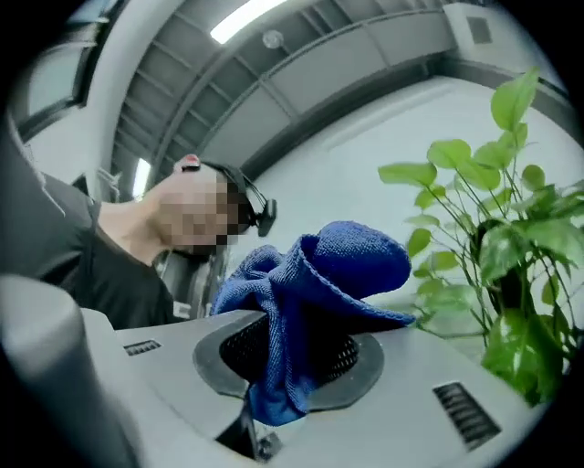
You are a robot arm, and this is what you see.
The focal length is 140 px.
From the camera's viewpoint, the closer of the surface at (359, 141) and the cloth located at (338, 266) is the cloth located at (338, 266).
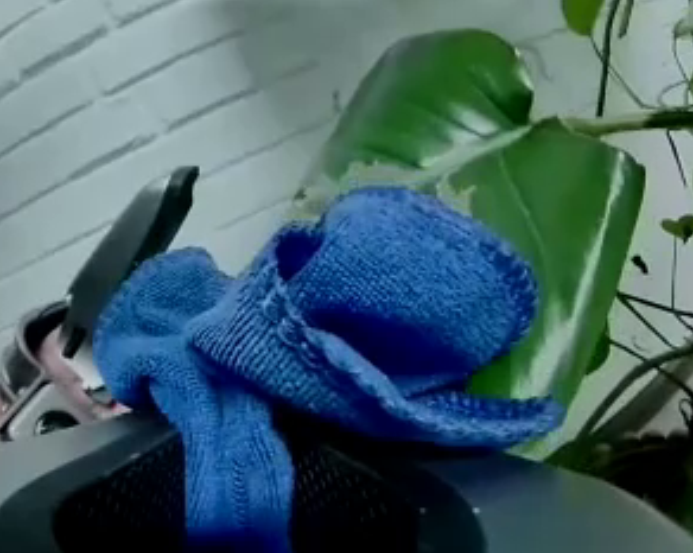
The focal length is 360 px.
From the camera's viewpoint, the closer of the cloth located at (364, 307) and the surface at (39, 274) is the cloth located at (364, 307).
